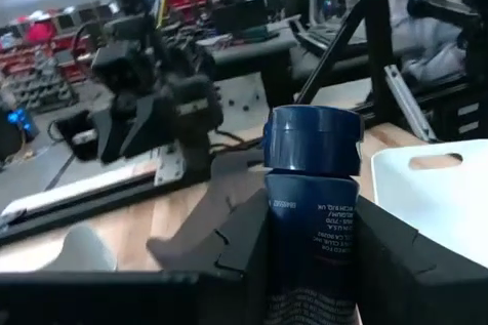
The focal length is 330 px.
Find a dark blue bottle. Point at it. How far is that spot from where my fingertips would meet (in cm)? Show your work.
Where the fingertips would meet: pixel (306, 203), depth ≈ 11.0 cm
Dark blue bottle: pixel (312, 133), depth ≈ 8.8 cm
Ahead = object depth - fingertip depth = 8.8 - 11.0 = -2.2 cm
Right of the fingertips ≈ 0.0 cm
Down from the fingertips ≈ -2.2 cm
Distance = sqrt(ahead^2 + right^2 + down^2) = sqrt((-2.2)^2 + 0.0^2 + (-2.2)^2) = 3.1 cm
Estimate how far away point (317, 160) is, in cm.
8.7
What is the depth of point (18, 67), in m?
3.99
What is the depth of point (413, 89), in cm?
68.7
